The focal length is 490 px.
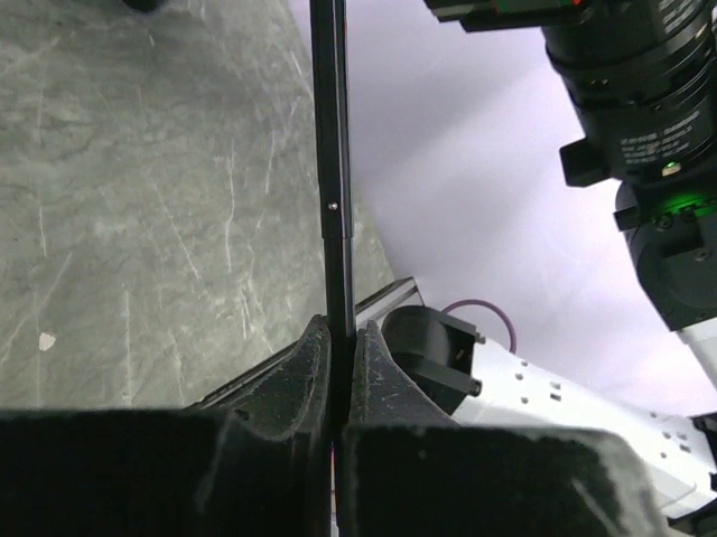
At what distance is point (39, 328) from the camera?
0.27 m

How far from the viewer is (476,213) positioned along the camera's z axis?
0.61 m

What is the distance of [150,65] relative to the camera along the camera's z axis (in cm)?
39.3

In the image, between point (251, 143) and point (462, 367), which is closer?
point (462, 367)

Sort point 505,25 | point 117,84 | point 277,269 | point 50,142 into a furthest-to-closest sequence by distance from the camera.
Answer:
point 277,269 > point 117,84 > point 50,142 > point 505,25

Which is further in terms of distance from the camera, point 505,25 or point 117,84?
point 117,84

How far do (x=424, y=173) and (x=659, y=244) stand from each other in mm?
419

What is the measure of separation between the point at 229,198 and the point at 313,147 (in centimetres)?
17.5

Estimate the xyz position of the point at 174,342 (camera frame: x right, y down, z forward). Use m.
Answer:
(-0.126, 0.051, 0.334)

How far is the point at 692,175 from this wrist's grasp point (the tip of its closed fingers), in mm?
183

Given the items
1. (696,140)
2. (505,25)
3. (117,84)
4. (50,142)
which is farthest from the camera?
(117,84)

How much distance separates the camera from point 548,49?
19.7 centimetres

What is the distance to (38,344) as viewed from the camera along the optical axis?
0.866 feet

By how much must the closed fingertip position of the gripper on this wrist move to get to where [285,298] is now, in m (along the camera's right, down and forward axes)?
(-0.065, 0.009, 0.294)

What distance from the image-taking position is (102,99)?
34.4cm

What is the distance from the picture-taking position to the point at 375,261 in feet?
2.00

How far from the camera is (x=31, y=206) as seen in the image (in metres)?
0.28

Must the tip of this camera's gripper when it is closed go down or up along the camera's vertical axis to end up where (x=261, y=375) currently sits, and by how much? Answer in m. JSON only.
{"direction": "down", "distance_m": 0.068}

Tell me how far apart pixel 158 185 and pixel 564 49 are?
0.29 m

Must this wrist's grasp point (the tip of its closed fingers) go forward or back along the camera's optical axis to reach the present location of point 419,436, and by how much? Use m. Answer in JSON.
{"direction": "back", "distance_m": 0.116}

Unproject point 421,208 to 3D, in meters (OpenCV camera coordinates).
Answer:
(0.085, -0.080, 0.645)

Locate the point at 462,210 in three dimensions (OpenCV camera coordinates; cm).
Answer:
(13.4, -7.4, 62.1)

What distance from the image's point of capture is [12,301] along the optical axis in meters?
0.26

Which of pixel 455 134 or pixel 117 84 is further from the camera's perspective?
pixel 455 134

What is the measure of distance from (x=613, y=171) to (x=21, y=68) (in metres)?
0.35

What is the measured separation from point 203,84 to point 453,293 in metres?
0.40

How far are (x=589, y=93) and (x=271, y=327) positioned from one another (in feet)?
1.00
